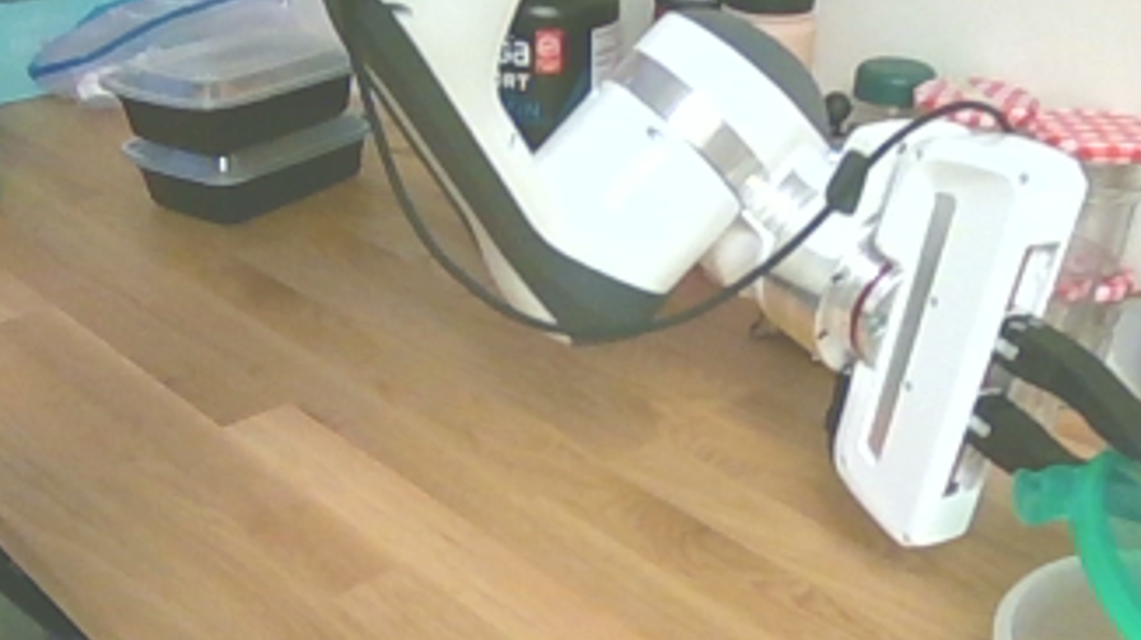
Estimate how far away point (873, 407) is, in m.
0.678
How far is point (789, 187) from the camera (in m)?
0.681
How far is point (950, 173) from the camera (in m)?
0.604
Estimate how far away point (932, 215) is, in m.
0.623
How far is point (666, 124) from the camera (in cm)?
63.6
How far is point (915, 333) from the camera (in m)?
0.641
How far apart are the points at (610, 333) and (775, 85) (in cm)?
13.9
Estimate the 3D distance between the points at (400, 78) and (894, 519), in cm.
32.1
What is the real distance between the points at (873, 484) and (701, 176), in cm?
17.6
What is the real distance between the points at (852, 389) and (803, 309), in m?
0.051
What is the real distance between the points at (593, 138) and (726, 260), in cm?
11.3
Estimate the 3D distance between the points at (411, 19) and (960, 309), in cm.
27.3
